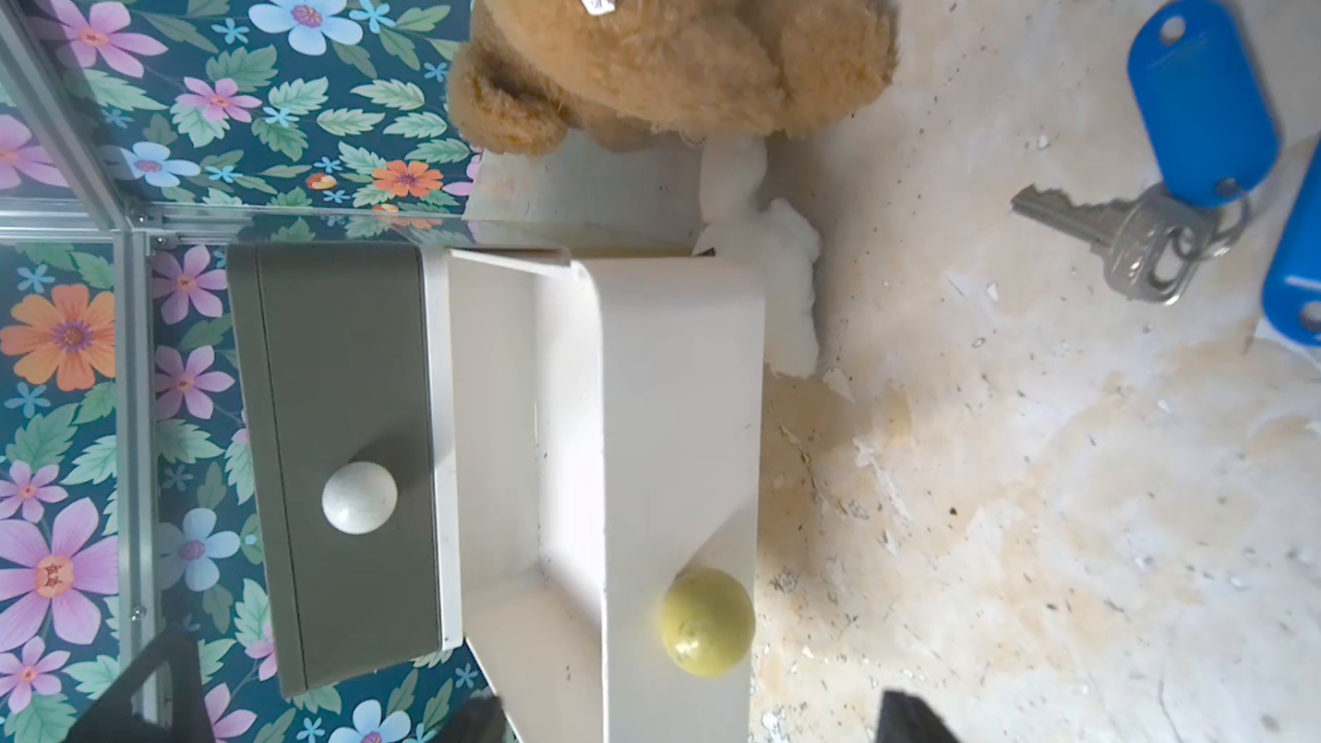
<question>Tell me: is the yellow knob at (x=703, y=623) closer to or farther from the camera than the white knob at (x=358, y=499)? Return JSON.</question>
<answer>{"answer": "closer"}</answer>
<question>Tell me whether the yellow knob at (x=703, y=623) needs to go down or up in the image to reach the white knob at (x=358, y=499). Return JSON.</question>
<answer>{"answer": "up"}</answer>
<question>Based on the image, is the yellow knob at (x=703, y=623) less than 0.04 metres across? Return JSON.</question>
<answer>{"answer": true}</answer>
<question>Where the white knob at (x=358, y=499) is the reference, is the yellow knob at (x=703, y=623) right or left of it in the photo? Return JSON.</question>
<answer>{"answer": "right"}</answer>
